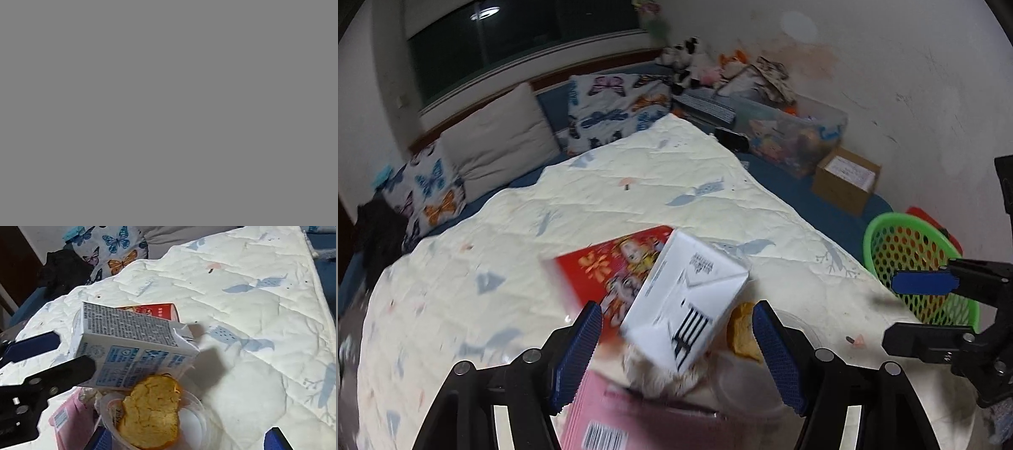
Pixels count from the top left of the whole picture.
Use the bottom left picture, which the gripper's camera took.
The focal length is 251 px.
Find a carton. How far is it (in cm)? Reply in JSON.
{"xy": [129, 353], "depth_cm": 19.6}
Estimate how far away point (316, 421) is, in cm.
17.6
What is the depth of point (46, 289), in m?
1.701
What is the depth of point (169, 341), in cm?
21.4
